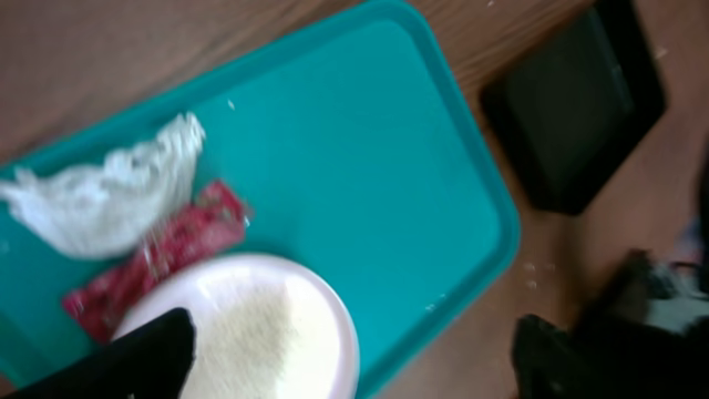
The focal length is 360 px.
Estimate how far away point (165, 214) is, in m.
0.24
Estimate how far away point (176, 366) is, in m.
0.09
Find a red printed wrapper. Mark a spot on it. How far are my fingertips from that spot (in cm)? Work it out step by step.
Where the fingertips would meet: at (351, 328), depth ≈ 9.5 cm
Red printed wrapper: at (203, 228), depth ≈ 25.3 cm
Ahead = object depth - fingertip depth = 25.3 - 9.5 = 15.8 cm
Right of the fingertips ≈ -10.6 cm
Down from the fingertips ≈ -1.4 cm
Distance = sqrt(ahead^2 + right^2 + down^2) = sqrt(15.8^2 + (-10.6)^2 + (-1.4)^2) = 19.1 cm
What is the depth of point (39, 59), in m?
0.24
